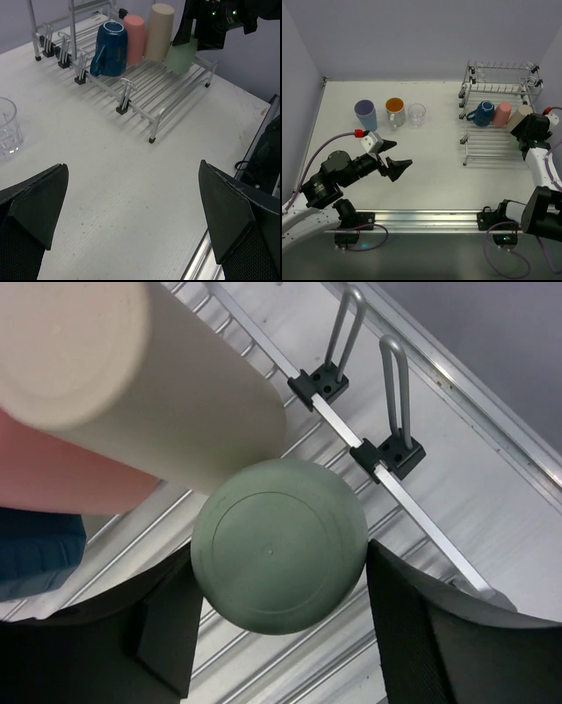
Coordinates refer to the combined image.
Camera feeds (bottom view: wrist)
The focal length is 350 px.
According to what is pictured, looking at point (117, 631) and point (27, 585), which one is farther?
point (27, 585)

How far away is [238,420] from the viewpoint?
6.32 inches

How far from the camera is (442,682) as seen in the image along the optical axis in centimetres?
7.3

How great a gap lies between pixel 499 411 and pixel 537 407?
0.100 feet

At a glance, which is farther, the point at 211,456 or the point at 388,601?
the point at 211,456

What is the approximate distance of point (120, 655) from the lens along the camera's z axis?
0.074 metres

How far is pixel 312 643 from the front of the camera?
0.836 ft

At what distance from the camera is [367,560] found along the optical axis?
0.465ft

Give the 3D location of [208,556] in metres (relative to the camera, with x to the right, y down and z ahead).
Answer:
(-0.027, 0.019, 0.115)

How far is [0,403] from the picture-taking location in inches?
4.21

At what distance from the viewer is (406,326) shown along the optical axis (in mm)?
268

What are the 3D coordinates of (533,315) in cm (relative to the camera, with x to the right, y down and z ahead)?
(14.7, -10.9, 20.4)

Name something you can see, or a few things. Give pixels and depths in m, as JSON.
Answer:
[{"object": "green cup", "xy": [279, 547], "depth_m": 0.112}, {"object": "beige cup", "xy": [149, 380], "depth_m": 0.106}]

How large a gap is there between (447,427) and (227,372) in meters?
0.172

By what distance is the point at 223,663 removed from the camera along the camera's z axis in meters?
0.265

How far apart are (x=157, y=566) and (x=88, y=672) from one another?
0.053 metres

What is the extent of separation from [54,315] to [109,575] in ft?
0.770

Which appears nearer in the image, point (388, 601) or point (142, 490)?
point (388, 601)
